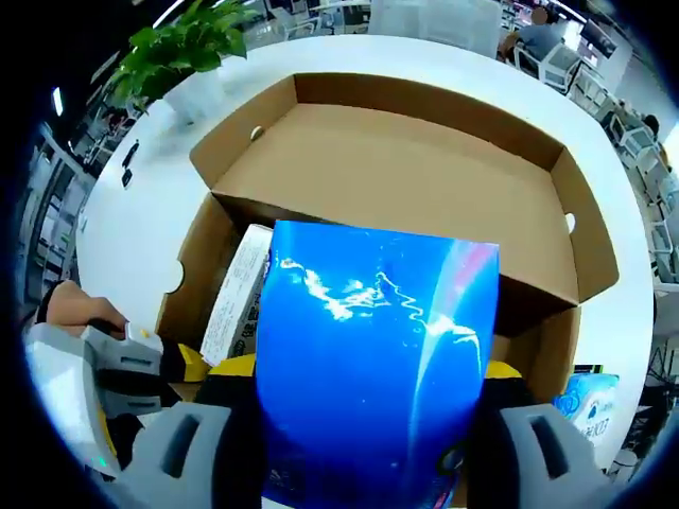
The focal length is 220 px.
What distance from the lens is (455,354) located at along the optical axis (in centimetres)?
6.4

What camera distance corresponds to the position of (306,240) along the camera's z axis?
0.076m

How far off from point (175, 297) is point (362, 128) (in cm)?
20.9

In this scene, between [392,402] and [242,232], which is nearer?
[392,402]

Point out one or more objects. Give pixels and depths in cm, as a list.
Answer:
- blue tissue pack (371, 350): 6.5 cm
- shoe box (424, 170): 14.6 cm

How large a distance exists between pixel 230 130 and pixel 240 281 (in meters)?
0.124

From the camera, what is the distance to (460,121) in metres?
0.166

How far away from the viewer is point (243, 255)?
15.2cm

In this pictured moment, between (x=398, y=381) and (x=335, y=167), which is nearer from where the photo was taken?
(x=398, y=381)

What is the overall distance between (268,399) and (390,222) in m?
0.107

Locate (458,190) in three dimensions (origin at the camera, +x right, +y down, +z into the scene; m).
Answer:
(0.071, -0.048, 0.138)

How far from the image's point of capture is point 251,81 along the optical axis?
0.401m

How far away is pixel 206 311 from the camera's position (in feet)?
0.543

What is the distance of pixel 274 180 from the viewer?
14.4 centimetres

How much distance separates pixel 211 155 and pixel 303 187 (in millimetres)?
85

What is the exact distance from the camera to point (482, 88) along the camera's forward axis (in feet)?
1.003

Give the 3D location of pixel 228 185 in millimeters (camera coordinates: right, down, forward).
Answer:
(-98, -57, 146)

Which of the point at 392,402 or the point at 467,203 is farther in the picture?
the point at 467,203
